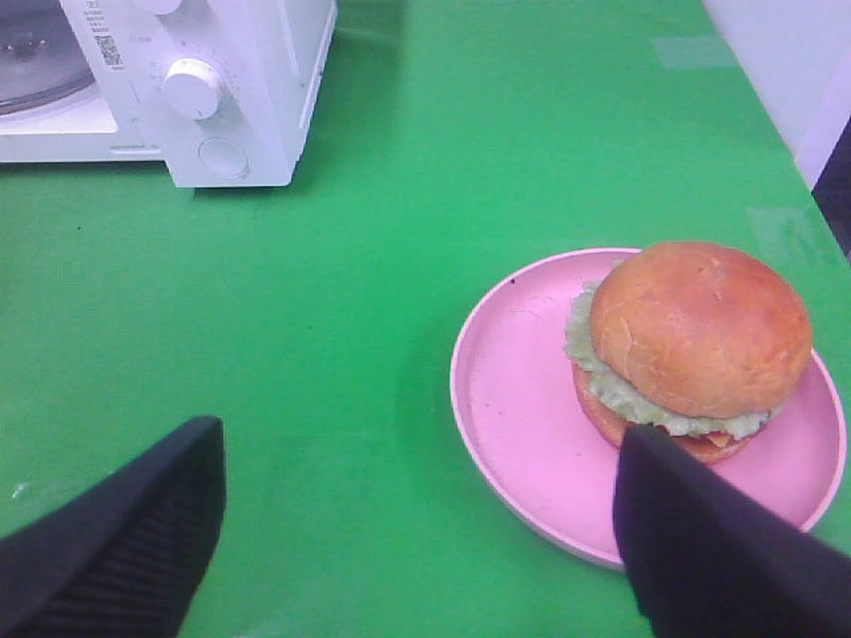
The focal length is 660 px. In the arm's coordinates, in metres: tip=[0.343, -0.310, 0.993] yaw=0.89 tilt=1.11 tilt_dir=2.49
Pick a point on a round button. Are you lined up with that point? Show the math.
Round button: pixel (193, 87)
Spot straight below the gripper: below the picture
Offset right in the picture ~ -0.150 m
Offset up in the picture ~ 0.333 m
Picture right, in the arm's axes = (cos(yaw), sin(yaw)) = (cos(0.89), sin(0.89)) = (0.629, 0.777)
Picture up, in the arm's axes = (-sin(yaw), cos(yaw)) = (-0.777, 0.629)
Move = offset right * picture right + offset up * picture up = -0.150 * (0.629, 0.777) + 0.333 * (-0.777, 0.629) = (-0.353, 0.093) m
Target = tip + move = (0.343, -0.310) + (-0.353, 0.093) = (-0.010, -0.217) m
Distance to move = sqrt((-0.353)**2 + 0.093**2) = 0.365 m
Lined up (within 0.02 m)? 0.365 >= 0.02, so no
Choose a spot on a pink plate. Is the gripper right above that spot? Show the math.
Pink plate: pixel (533, 444)
Spot straight below the gripper: below the picture
Offset right in the picture ~ 0.053 m
Offset up in the picture ~ 0.129 m
Picture right, in the arm's axes = (cos(yaw), sin(yaw)) = (cos(0.89), sin(0.89)) = (0.629, 0.777)
Picture up, in the arm's axes = (-sin(yaw), cos(yaw)) = (-0.777, 0.629)
Move = offset right * picture right + offset up * picture up = 0.053 * (0.629, 0.777) + 0.129 * (-0.777, 0.629) = (-0.067, 0.122) m
Target = tip + move = (0.343, -0.310) + (-0.067, 0.122) = (0.276, -0.188) m
Distance to move = sqrt((-0.067)**2 + 0.122**2) = 0.139 m
Lined up (within 0.02 m)? 0.139 >= 0.02, so no
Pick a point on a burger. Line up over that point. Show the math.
Burger: pixel (689, 344)
Spot straight below the gripper: below the picture
Offset right in the picture ~ 0.113 m
Offset up in the picture ~ 0.125 m
Picture right, in the arm's axes = (cos(yaw), sin(yaw)) = (cos(0.89), sin(0.89)) = (0.629, 0.777)
Picture up, in the arm's axes = (-sin(yaw), cos(yaw)) = (-0.777, 0.629)
Move = offset right * picture right + offset up * picture up = 0.113 * (0.629, 0.777) + 0.125 * (-0.777, 0.629) = (-0.026, 0.166) m
Target = tip + move = (0.343, -0.310) + (-0.026, 0.166) = (0.317, -0.144) m
Distance to move = sqrt((-0.026)**2 + 0.166**2) = 0.168 m
Already lined up (within 0.02 m)? 0.168 >= 0.02, so no
